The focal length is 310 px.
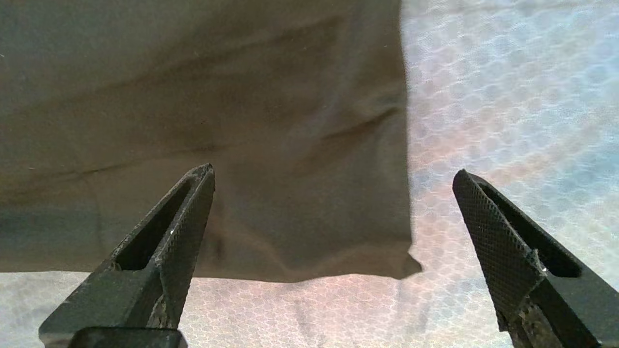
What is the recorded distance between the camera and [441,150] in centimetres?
13.9

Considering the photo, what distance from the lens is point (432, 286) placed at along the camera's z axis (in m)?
0.175

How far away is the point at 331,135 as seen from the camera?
0.466 ft

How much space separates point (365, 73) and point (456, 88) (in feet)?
0.123

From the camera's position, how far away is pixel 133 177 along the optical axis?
162 mm

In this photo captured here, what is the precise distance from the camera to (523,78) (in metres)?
0.122

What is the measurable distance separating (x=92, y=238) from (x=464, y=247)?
0.674 feet

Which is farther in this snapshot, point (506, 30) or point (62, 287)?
point (62, 287)

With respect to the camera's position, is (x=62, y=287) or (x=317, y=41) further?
(x=62, y=287)

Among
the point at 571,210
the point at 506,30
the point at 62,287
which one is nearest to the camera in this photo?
the point at 506,30

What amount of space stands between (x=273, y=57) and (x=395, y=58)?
0.051 meters

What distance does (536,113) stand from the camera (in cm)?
12.8

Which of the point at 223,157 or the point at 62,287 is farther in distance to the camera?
the point at 62,287

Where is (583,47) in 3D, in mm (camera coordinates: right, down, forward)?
(102, -48, 115)

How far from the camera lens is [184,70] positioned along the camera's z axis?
13.7 centimetres

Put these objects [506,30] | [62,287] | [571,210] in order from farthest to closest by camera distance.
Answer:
1. [62,287]
2. [571,210]
3. [506,30]

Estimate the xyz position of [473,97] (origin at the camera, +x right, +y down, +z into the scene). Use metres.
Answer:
(0.067, -0.032, 0.128)

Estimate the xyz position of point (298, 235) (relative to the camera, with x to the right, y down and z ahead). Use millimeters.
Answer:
(-7, 32, 167)

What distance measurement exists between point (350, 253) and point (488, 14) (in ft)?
0.397

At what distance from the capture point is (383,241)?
15.9 centimetres

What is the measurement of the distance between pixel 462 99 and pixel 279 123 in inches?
3.08

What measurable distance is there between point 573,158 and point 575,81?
0.112ft

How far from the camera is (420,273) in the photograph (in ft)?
0.563
